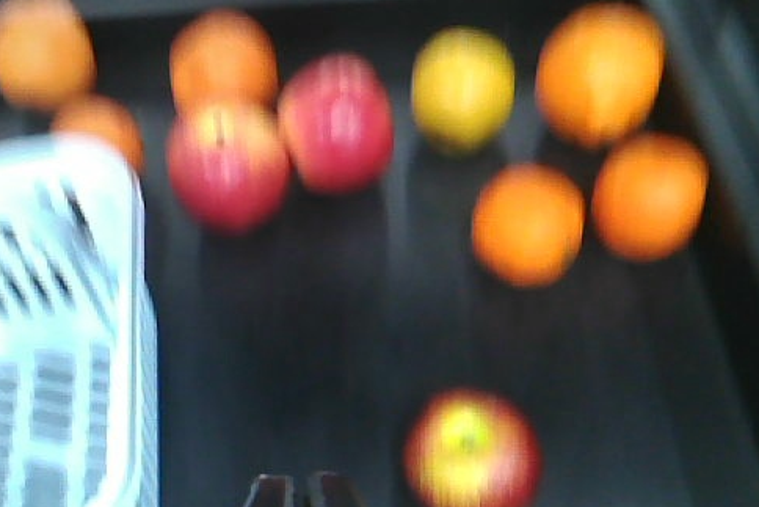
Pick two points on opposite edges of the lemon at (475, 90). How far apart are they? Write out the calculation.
True size: about 8.1 cm
Endpoints: (411, 90), (513, 90)
Size in pixels = 513 - 411 = 102 px
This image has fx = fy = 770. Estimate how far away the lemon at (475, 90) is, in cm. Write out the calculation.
Depth = focal length * true size / size in pixels = 770 * 8.1 / 102 = 61.1 cm
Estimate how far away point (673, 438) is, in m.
0.495
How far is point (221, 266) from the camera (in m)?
0.620
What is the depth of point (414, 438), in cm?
44.1
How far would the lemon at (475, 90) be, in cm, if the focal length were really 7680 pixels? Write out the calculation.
Depth = focal length * true size / size in pixels = 7680 * 8.1 / 102 = 609.9 cm
